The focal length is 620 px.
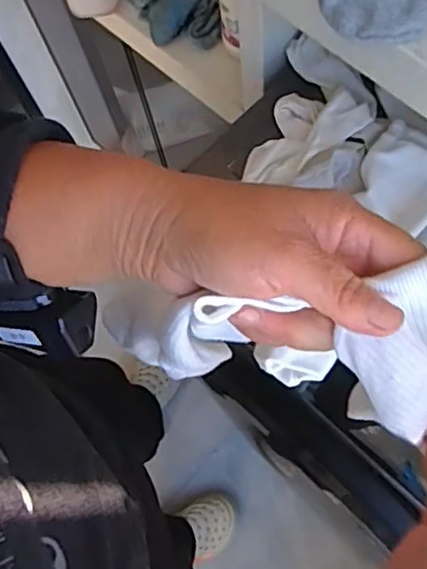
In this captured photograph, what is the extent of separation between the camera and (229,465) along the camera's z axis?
125.5 cm

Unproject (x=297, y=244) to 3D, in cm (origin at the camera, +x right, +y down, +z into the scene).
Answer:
(3.3, -1.5, 23.7)

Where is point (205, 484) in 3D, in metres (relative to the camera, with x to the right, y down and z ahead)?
(-0.011, 0.402, 1.252)

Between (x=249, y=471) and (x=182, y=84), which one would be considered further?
(x=249, y=471)

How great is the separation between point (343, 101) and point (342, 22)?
0.450ft

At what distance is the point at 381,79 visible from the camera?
440 millimetres

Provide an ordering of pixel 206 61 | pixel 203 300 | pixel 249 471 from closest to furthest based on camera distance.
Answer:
pixel 203 300 < pixel 206 61 < pixel 249 471

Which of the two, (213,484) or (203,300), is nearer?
(203,300)

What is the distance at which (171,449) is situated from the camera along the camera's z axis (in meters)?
1.279

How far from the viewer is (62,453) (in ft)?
1.097

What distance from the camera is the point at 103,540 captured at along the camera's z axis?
1.025 feet

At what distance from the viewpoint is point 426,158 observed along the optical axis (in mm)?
488

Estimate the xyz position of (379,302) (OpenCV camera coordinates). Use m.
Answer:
(0.068, 0.007, 0.246)

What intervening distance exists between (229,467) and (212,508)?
0.096 meters

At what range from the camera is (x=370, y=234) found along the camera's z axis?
0.848 ft

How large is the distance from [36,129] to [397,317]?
179 millimetres

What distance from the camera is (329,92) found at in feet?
1.775

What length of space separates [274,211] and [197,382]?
3.470 ft

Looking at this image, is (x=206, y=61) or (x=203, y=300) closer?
(x=203, y=300)

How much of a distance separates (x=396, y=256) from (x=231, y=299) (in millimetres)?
73

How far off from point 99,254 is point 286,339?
91mm

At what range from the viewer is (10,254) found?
28.0 cm

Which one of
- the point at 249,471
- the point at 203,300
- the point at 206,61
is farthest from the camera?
the point at 249,471
